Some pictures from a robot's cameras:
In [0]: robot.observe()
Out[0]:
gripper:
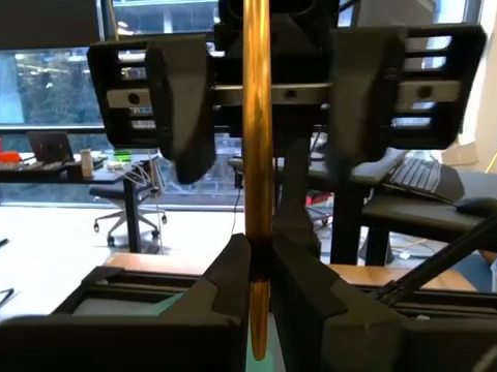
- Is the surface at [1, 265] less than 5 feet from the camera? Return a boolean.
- false
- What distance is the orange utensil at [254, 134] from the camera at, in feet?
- 0.3 feet
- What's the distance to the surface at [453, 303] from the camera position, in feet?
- 1.9 feet
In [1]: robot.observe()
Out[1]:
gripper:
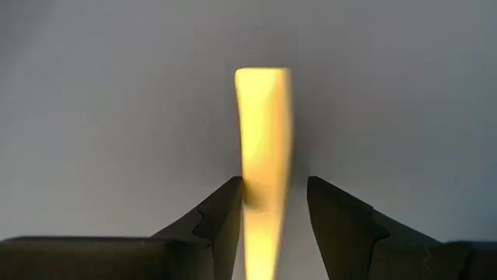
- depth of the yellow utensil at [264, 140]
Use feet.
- 0.3 feet
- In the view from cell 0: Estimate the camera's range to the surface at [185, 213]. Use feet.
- 10.8 feet
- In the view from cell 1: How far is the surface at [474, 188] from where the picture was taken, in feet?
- 0.4 feet
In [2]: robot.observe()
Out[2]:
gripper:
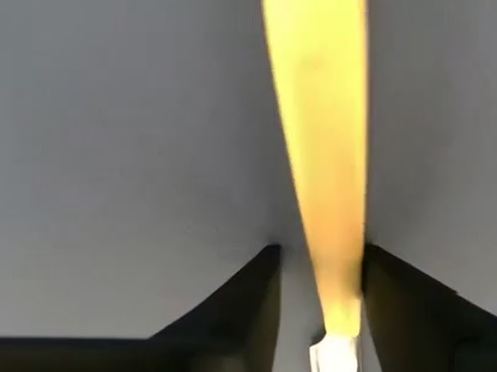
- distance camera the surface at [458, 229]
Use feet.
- 0.3 feet
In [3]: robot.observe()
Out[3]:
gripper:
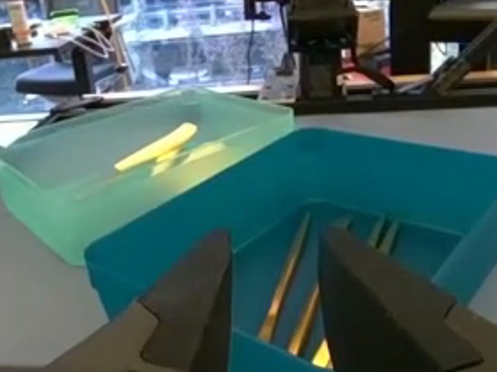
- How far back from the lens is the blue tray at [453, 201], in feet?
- 1.5 feet
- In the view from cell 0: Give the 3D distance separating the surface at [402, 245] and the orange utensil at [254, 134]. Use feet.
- 9.6 feet
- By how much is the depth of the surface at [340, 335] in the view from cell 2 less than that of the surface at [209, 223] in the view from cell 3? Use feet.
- 1.0 feet
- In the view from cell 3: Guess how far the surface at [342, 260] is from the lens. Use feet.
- 0.3 feet
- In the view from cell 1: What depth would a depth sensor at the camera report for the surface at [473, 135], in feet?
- 0.3 feet
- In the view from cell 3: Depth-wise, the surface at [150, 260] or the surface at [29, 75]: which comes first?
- the surface at [150, 260]
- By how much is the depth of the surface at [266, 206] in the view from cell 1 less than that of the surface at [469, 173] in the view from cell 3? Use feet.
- 1.1 feet
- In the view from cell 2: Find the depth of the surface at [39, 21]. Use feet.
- 0.3 feet
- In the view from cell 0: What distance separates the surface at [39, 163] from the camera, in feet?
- 6.3 feet
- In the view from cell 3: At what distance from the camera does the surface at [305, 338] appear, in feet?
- 1.2 feet
